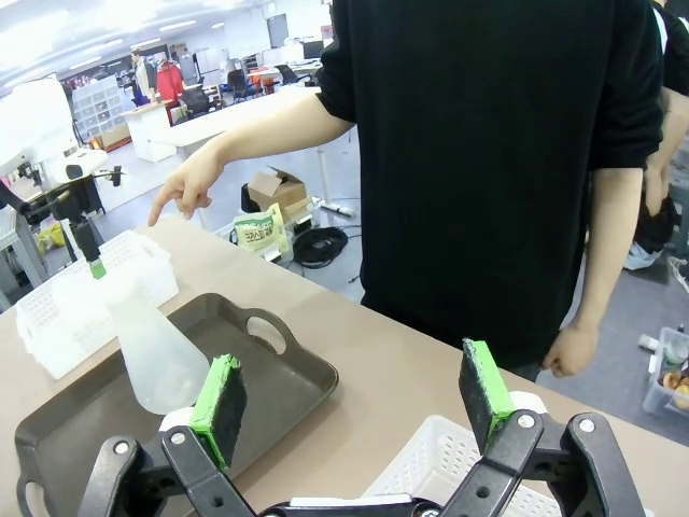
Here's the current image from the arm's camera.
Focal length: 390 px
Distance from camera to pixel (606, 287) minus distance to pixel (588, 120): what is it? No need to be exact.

109 mm

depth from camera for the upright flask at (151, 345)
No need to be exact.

371 mm

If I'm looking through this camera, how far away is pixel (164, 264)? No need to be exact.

574 mm

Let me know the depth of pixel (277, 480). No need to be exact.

340 mm

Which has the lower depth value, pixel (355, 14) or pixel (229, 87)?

pixel (355, 14)

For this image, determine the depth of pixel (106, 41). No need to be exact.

4430 mm

